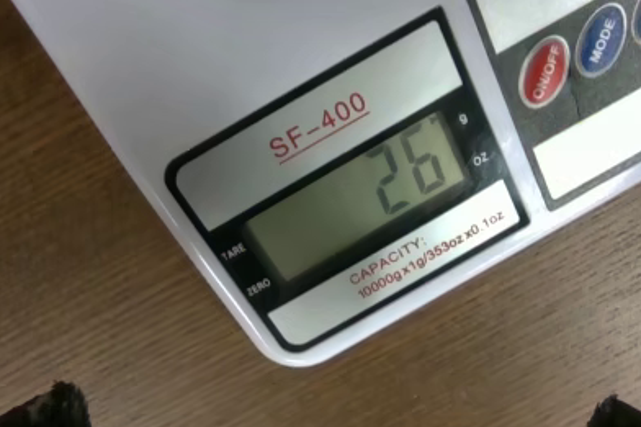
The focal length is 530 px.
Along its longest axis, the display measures 2 inches.
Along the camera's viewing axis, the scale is 4 inches out.
